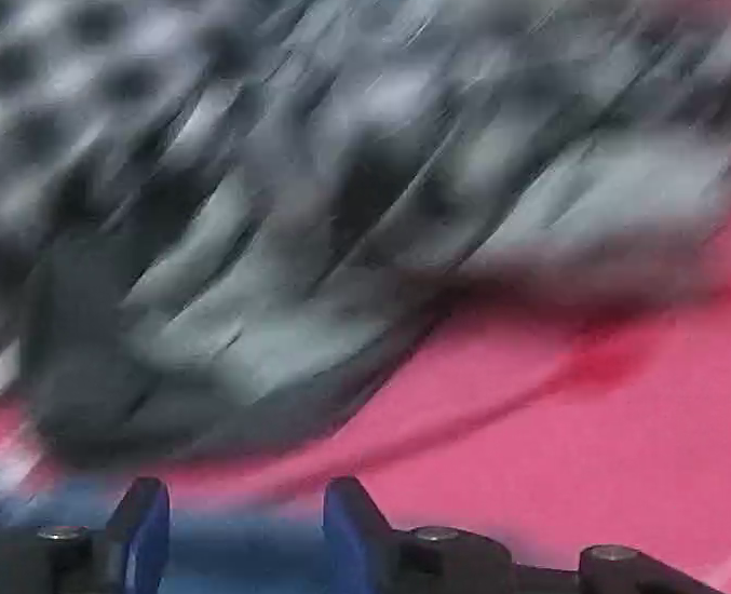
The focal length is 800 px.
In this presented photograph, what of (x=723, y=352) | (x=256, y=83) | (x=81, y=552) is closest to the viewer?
(x=81, y=552)

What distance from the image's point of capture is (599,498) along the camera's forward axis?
25.0 centimetres

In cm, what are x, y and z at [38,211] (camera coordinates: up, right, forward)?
(5.1, -18.7, 43.6)

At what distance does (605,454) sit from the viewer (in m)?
0.267

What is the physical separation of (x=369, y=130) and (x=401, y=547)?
0.922 ft

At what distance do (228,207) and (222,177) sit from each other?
1.8 cm

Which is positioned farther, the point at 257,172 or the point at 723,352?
the point at 257,172

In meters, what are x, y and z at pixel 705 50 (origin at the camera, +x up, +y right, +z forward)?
(0.130, 0.185, 0.391)

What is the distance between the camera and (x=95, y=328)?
407 millimetres

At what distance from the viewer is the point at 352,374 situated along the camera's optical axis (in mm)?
362

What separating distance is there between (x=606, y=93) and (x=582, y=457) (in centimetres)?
17.4

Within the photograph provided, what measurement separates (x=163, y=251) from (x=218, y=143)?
2.56 inches

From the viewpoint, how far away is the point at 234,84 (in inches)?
17.75

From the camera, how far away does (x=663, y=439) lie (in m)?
0.262

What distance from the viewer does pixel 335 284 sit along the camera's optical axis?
0.385 metres

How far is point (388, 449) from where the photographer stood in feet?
0.985

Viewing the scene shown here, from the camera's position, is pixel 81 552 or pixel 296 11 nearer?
pixel 81 552

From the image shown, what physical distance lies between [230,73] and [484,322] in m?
0.219

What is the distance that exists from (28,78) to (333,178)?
0.228 meters

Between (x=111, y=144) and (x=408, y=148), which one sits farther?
(x=111, y=144)

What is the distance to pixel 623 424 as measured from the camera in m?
0.276

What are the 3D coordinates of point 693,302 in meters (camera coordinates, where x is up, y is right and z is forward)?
(-0.002, 0.141, 0.324)

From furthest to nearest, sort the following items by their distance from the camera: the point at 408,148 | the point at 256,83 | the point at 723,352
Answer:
the point at 256,83 → the point at 408,148 → the point at 723,352
